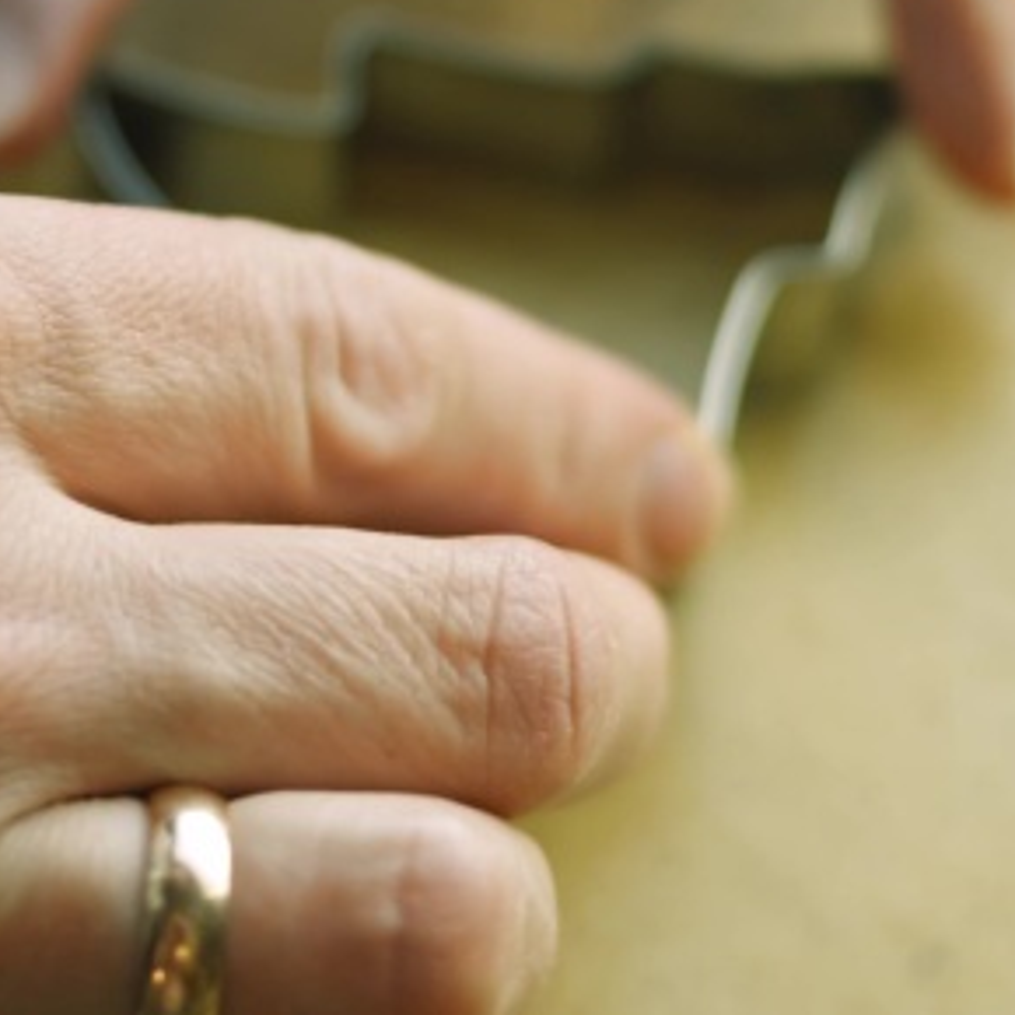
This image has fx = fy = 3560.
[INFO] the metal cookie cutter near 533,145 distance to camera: 0.42 m.
